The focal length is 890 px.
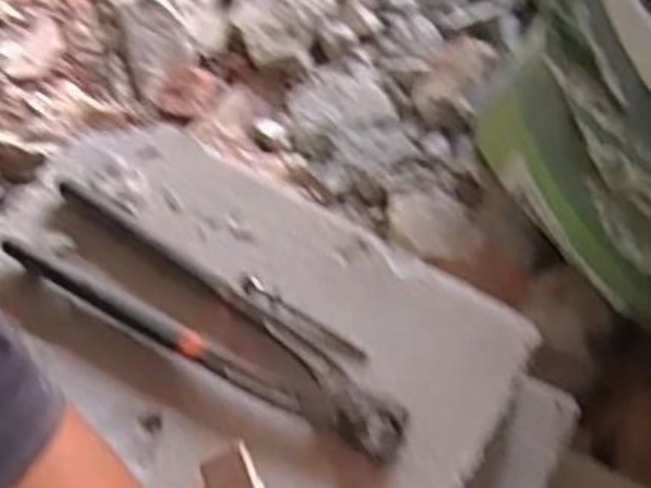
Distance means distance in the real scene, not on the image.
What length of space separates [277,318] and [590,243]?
0.890ft

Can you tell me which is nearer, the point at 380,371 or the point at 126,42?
the point at 380,371

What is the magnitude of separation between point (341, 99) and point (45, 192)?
0.366m

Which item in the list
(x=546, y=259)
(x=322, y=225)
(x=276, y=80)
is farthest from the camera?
(x=276, y=80)

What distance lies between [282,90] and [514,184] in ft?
0.763

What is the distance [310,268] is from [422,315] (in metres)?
0.062

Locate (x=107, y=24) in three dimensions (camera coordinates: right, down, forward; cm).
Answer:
(-20.7, -20.7, 84.5)

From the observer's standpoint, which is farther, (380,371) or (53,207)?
(53,207)

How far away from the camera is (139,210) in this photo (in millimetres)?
476

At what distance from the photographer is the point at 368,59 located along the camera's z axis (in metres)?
0.814

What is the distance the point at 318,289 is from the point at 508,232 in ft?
0.990

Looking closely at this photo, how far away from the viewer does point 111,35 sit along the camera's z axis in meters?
0.836

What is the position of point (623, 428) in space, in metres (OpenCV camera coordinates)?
(0.215, 0.134, 0.642)

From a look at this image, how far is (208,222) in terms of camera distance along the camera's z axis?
1.549 ft

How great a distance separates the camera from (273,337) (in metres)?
0.432

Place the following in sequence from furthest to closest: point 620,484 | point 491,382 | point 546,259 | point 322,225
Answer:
point 546,259
point 620,484
point 322,225
point 491,382

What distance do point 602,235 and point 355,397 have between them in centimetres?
25.9

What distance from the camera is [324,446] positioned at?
1.355 ft

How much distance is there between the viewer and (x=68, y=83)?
0.804 meters

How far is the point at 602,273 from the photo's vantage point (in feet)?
2.015

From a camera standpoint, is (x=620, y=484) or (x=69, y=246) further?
(x=620, y=484)

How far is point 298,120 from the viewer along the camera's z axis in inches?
30.90

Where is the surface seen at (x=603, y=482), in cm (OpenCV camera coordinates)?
(17.6, 15.1, 55.9)
